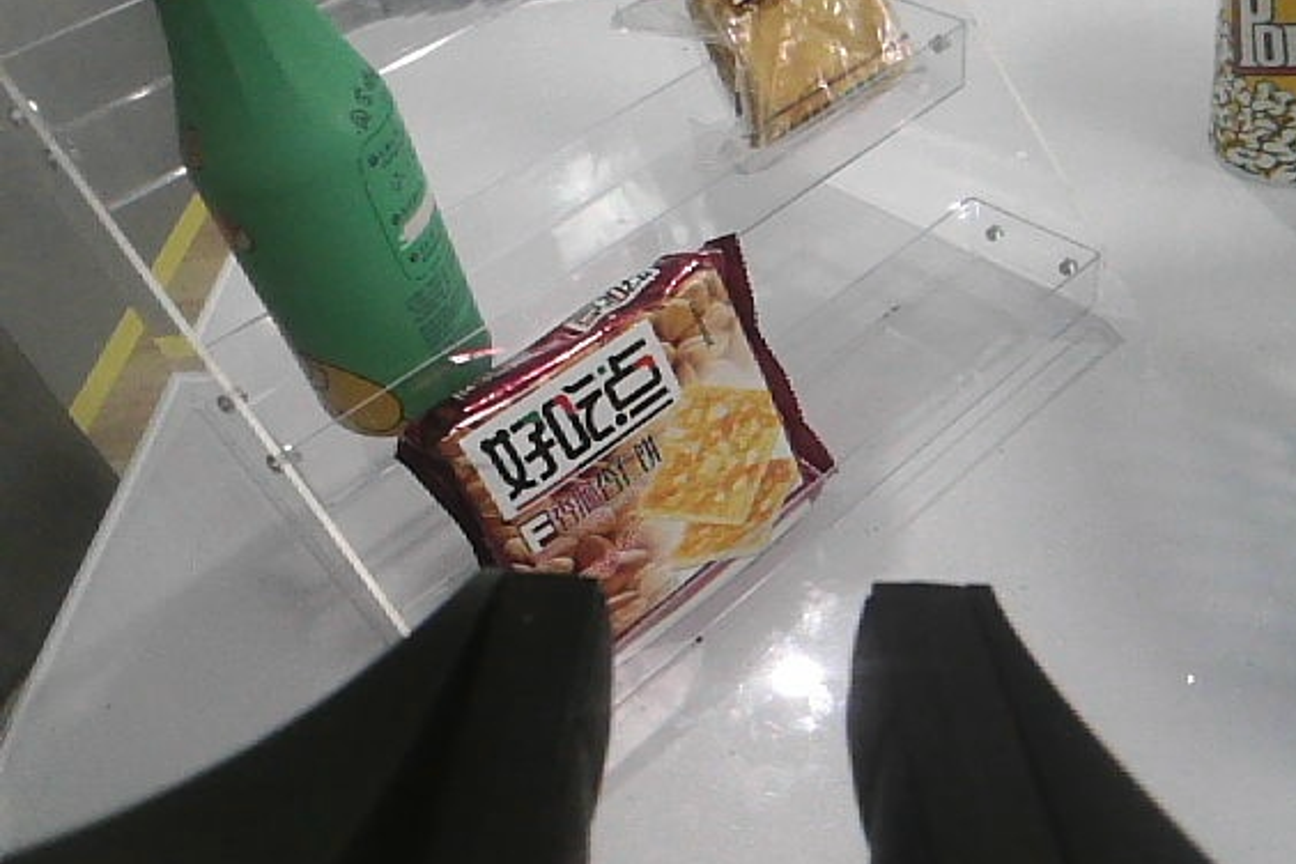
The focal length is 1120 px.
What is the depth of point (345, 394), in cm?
39.3
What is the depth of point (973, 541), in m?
0.464
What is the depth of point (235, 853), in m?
0.067
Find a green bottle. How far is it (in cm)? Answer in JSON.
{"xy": [299, 152], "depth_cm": 33.4}
